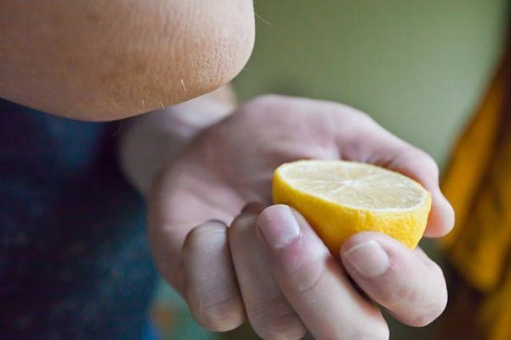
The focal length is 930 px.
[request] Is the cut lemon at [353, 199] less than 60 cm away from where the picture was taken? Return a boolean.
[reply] True
